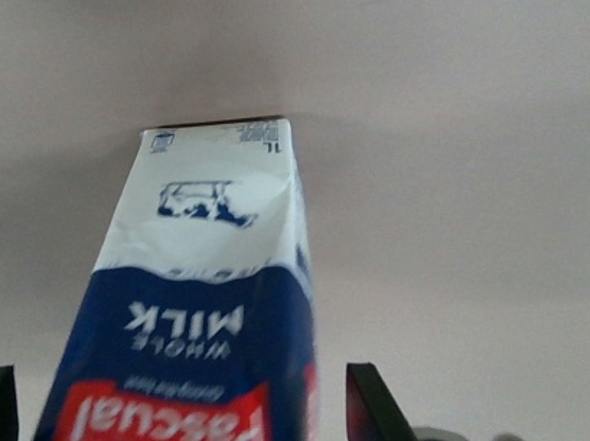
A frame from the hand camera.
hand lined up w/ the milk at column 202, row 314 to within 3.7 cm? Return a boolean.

True

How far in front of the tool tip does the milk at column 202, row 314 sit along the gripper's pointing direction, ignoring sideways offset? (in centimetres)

0.5

